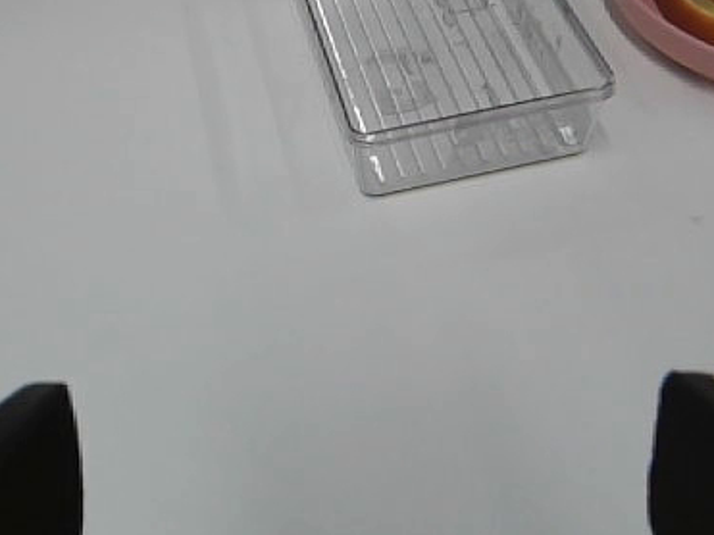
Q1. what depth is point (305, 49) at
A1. 54.6 cm.

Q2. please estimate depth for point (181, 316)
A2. 43.5 cm.

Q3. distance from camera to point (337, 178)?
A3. 48.5 cm.

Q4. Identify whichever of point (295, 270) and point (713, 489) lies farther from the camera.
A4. Point (295, 270).

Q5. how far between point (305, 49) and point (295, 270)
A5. 16.1 cm.

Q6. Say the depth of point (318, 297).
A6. 43.9 cm.

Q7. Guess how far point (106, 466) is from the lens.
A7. 39.2 cm.

